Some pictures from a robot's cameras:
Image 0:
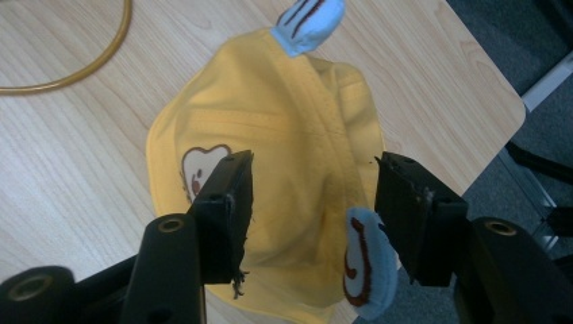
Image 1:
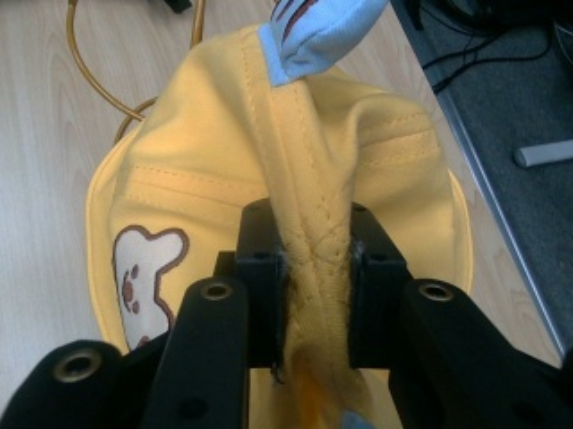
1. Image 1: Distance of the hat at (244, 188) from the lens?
Its depth is about 11.8 centimeters.
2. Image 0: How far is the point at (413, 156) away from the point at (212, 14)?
Around 23.3 centimeters.
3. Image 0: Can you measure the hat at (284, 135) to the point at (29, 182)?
Estimated: 19.0 centimeters.
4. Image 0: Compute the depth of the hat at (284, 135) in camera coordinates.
It's about 15.1 centimeters away.
